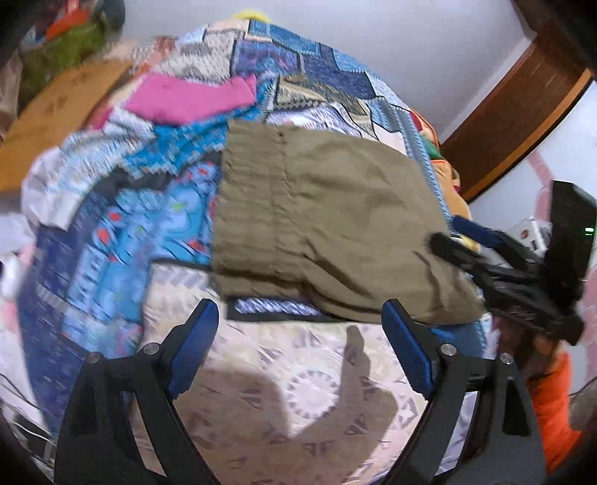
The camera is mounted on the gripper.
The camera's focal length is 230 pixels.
the patchwork bed at 283,380 depth (inches)	4.3
nearer the camera, pixel 281,171 or pixel 366,304	pixel 366,304
more distant: pixel 245,243 or pixel 450,94	pixel 450,94
farther from viewpoint pixel 177,278 vs pixel 462,115	pixel 462,115
camera depth of pixel 218,377 (inches)	4.0
estimated 3D distance, the patchwork bed at 283,380 to pixel 462,115 (inches)	105.3
